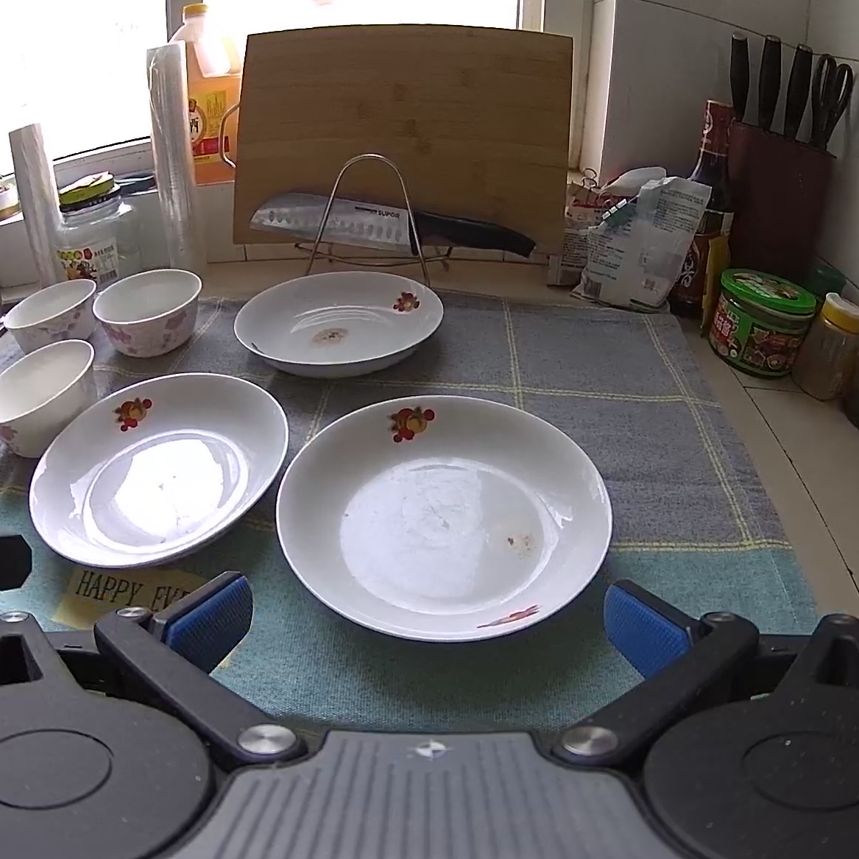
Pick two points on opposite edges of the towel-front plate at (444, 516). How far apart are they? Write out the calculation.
Real size ≈ 18.2 cm
Opposite edges: (277, 518), (611, 518)
Size in pixels = 611 - 277 = 334 px
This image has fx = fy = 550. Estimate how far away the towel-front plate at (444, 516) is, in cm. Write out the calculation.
Depth = focal length × real size / size in pixels = 550 × 18.2 / 334 = 30.0 cm
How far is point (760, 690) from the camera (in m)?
0.077
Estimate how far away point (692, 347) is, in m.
0.509
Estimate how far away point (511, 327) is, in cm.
51.5
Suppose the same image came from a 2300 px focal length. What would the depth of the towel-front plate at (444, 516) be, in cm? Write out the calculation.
Depth = focal length × real size / size in pixels = 2300 × 18.2 / 334 = 125.3 cm
